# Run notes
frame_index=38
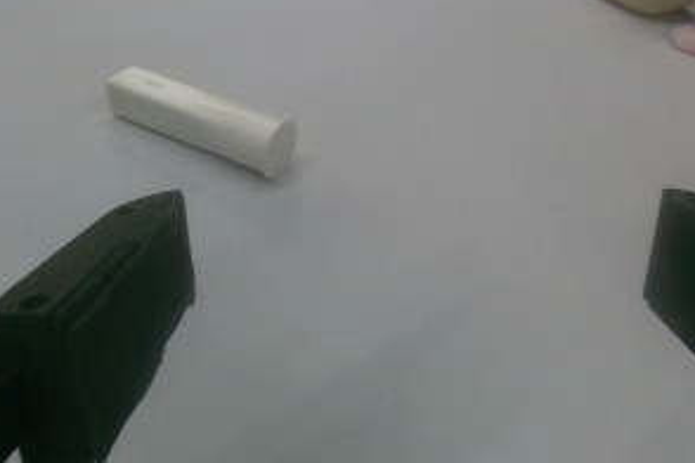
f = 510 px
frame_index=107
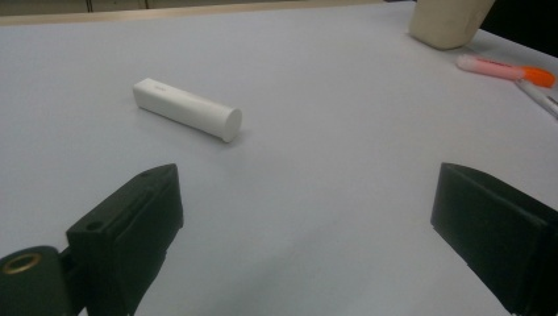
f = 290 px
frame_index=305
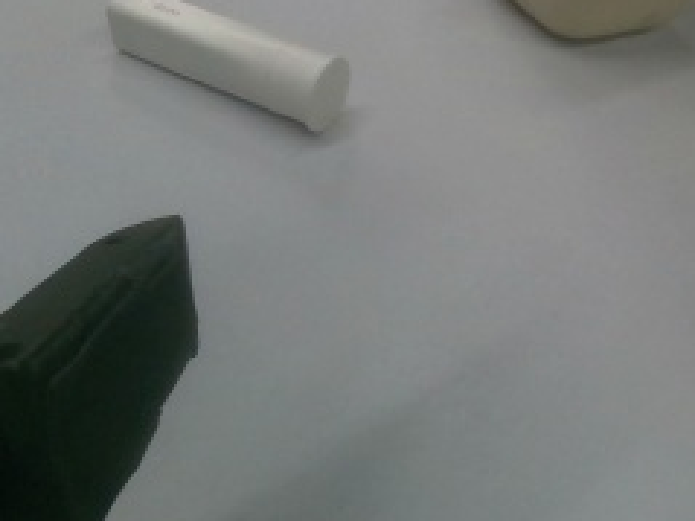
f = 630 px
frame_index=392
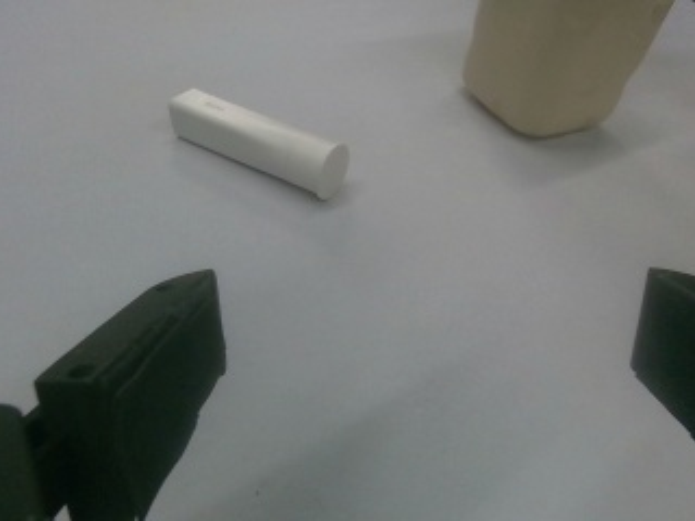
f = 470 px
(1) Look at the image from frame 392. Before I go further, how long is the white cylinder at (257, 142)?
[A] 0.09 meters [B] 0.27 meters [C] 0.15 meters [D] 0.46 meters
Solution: A
